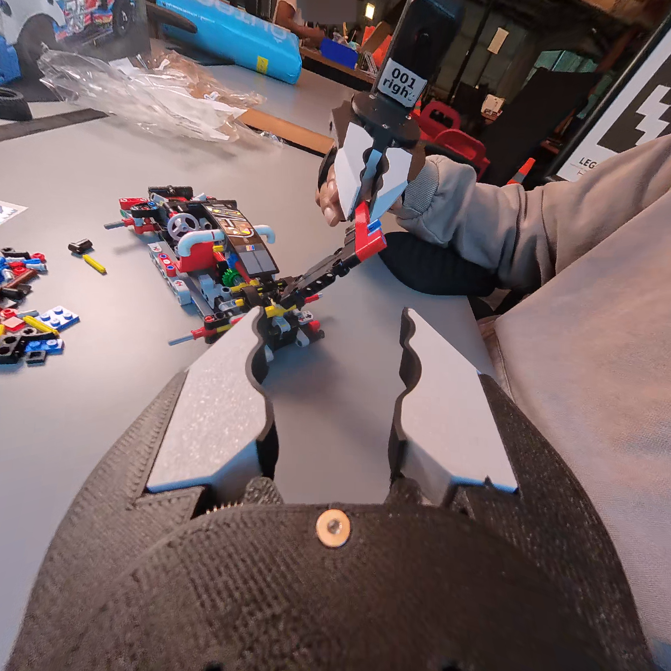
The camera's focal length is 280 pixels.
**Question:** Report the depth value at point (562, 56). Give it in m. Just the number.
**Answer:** 4.468

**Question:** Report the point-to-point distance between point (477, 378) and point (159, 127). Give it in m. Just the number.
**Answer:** 0.535

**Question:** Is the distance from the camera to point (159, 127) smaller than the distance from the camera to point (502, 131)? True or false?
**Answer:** True

